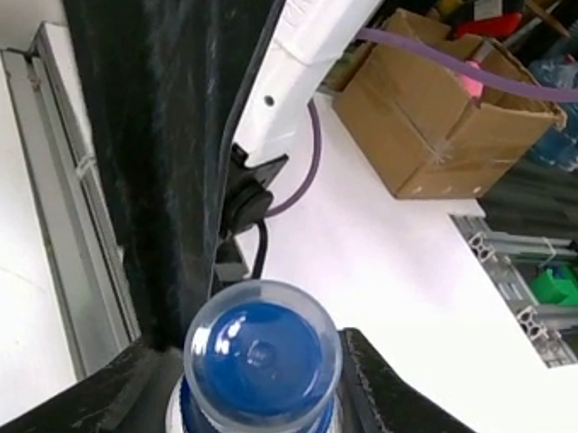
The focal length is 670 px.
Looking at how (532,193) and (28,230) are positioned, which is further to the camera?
(532,193)

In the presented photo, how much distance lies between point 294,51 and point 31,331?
255 mm

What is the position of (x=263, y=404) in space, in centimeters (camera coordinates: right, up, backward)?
(-0.3, -2.0, -6.9)

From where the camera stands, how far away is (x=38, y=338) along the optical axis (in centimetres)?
44.9

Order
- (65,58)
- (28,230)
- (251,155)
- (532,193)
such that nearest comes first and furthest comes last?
1. (251,155)
2. (28,230)
3. (65,58)
4. (532,193)

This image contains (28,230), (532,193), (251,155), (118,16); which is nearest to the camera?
(118,16)

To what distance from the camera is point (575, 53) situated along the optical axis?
14.599 feet

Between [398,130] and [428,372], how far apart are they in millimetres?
325

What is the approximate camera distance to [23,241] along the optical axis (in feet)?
1.636

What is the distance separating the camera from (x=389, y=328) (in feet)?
2.209

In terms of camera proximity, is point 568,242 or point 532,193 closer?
point 568,242

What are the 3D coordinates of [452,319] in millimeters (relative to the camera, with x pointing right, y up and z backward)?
(184, -116, -747)

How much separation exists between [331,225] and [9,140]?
339 millimetres

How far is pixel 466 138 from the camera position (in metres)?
0.812

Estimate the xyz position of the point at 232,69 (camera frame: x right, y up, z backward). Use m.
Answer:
(-0.008, 0.022, -0.101)

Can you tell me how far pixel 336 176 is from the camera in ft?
2.695

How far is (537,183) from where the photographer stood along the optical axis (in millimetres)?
3689

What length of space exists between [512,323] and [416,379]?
229mm

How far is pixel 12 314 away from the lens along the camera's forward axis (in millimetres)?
451

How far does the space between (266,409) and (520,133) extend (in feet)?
2.859

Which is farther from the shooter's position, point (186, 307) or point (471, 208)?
point (471, 208)

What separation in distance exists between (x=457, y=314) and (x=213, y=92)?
70.7 centimetres

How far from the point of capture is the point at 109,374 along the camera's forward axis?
0.352 feet
